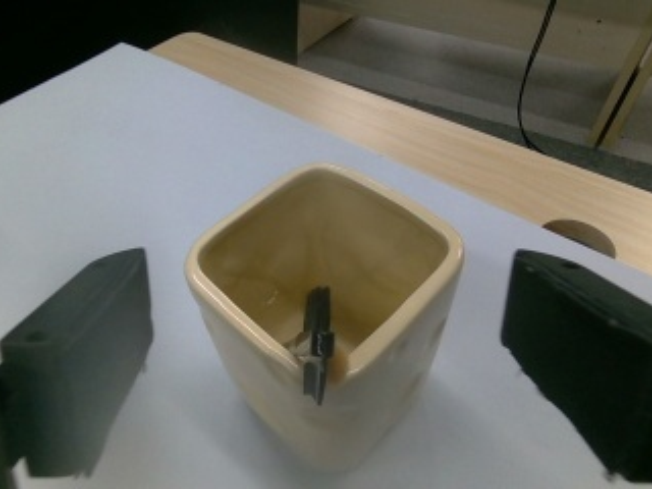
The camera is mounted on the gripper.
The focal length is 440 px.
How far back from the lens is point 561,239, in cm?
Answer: Estimated at 30.4 centimetres.
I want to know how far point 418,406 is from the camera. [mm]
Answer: 235 millimetres or so.
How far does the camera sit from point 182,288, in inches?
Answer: The camera is 11.3 inches from point 182,288.
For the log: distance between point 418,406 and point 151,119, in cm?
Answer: Around 35.5 centimetres.
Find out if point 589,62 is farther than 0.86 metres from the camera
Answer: yes
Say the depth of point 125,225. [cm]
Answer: Its depth is about 32.8 centimetres.
